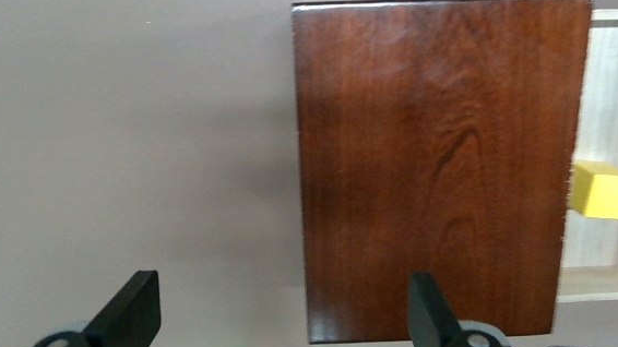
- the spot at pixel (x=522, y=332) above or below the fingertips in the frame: Below
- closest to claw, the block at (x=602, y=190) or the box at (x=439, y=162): The box
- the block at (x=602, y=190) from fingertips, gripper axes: Right 31.5 cm, then down 3.3 cm, then forward 27.4 cm
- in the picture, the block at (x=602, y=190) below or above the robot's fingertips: Above
